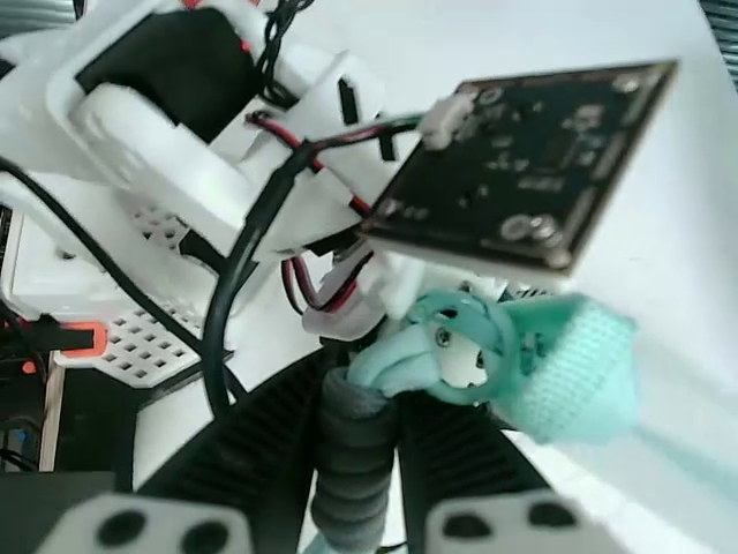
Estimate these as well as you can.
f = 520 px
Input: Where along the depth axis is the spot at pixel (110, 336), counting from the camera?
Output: Maybe 29 centimeters.
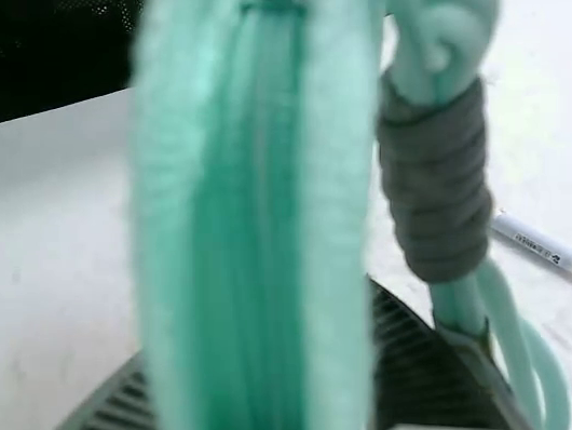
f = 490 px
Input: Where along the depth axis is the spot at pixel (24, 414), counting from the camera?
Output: Maybe 29 centimeters.
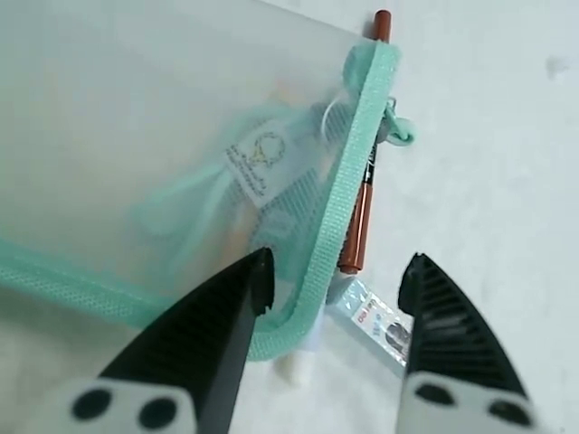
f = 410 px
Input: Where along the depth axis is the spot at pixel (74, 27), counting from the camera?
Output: Maybe 19 centimeters.
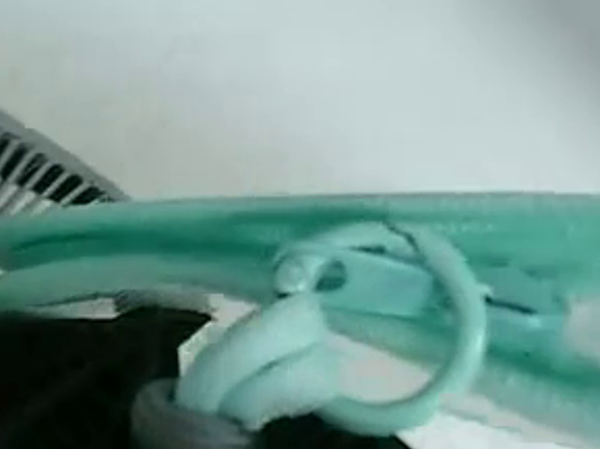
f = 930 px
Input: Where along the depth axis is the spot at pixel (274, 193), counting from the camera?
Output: Maybe 37 centimeters.
